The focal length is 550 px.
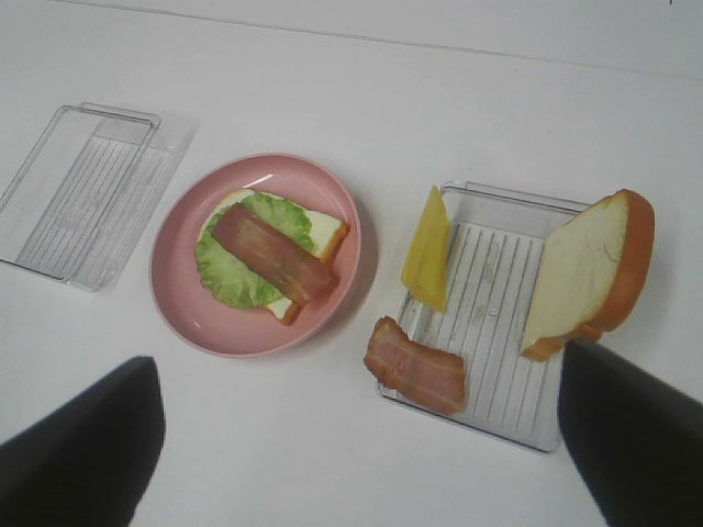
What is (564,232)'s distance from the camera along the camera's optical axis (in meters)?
0.441

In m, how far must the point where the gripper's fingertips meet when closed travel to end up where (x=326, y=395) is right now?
0.363

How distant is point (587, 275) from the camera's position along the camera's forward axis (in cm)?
37.1

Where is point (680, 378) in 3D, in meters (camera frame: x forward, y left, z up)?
(0.419, -0.249, -0.102)

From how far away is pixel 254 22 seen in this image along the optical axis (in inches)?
26.81

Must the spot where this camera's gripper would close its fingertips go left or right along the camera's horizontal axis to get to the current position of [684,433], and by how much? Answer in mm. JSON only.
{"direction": "right", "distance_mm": 48}

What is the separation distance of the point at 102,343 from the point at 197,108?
28.2cm

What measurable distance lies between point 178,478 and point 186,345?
114 millimetres

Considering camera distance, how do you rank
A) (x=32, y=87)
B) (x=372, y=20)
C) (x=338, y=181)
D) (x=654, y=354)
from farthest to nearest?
(x=32, y=87) > (x=372, y=20) > (x=338, y=181) > (x=654, y=354)

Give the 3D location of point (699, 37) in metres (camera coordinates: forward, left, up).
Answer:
(0.540, -0.340, 0.200)

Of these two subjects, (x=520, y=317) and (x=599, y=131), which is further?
(x=599, y=131)

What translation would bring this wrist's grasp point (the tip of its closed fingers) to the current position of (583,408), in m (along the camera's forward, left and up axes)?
(-0.011, -0.046, -0.001)

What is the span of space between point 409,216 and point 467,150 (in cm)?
9.0

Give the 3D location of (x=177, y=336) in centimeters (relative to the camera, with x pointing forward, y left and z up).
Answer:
(48.6, 15.3, -8.3)

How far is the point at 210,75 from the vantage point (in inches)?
25.92

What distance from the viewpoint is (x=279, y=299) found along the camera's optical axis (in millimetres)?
487

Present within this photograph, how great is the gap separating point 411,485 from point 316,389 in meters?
0.108

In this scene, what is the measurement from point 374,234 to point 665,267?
248 millimetres

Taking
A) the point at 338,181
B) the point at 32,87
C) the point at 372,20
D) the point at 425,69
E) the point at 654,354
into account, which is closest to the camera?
the point at 654,354

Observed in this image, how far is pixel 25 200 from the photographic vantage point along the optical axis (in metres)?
0.635

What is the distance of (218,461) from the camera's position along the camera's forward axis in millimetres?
465

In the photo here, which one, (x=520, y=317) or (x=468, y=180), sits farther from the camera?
(x=468, y=180)

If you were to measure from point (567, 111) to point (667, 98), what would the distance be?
8.8 centimetres

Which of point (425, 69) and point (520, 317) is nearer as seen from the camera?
point (520, 317)

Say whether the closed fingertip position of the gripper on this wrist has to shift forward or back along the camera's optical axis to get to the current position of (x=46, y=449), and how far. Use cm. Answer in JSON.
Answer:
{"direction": "back", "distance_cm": 3.9}

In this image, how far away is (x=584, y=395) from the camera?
0.355ft

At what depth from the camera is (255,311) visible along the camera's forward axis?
50.9cm
